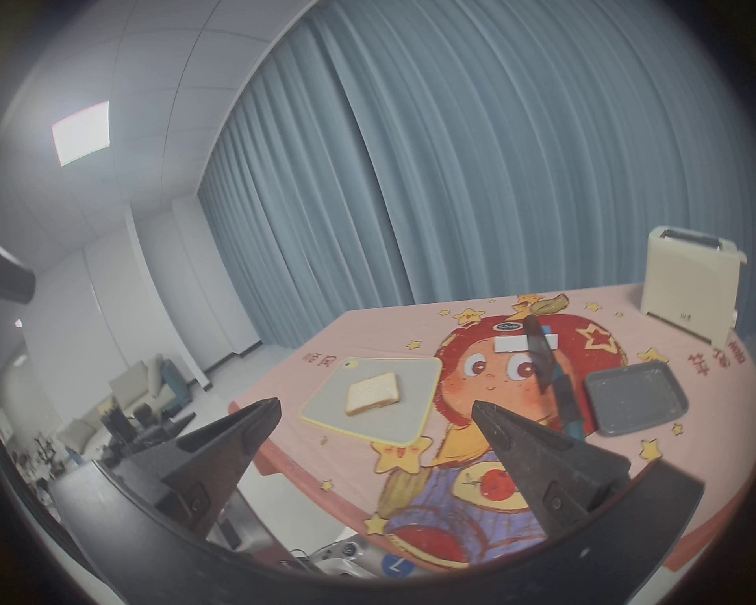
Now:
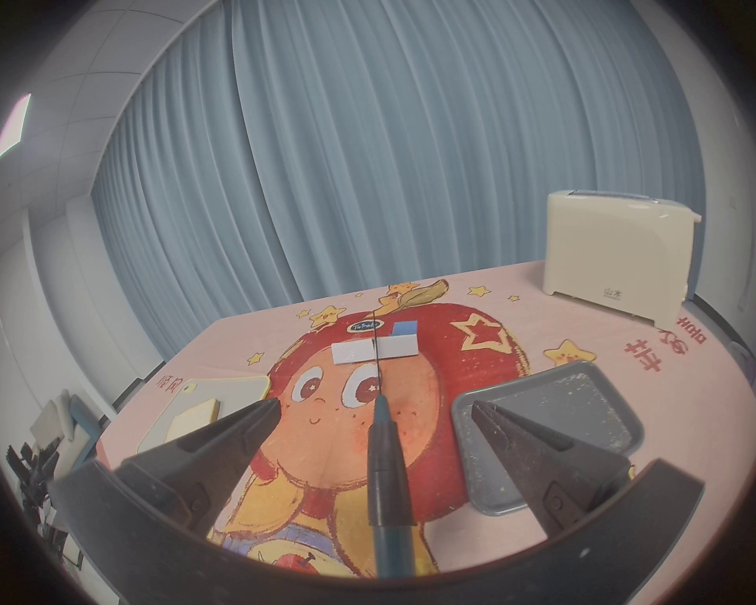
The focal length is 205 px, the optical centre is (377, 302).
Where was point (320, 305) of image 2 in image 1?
[458, 307]
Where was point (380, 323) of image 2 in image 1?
[520, 325]
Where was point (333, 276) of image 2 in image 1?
[445, 281]
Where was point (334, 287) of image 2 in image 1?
[444, 290]
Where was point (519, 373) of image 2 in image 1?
[621, 366]
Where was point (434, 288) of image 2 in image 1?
[557, 301]
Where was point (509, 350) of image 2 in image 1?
[616, 351]
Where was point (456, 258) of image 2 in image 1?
[562, 271]
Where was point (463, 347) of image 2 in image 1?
[586, 347]
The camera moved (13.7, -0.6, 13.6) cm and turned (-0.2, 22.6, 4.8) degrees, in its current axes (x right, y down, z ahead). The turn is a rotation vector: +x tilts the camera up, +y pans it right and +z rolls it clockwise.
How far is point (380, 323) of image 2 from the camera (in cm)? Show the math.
Match in image 1: (520, 325)
Lens distortion: too large to triangulate
Estimated depth: about 34.9 cm
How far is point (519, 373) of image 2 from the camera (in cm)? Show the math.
Match in image 1: (621, 366)
Lens distortion: too large to triangulate
Estimated depth: about 18.4 cm
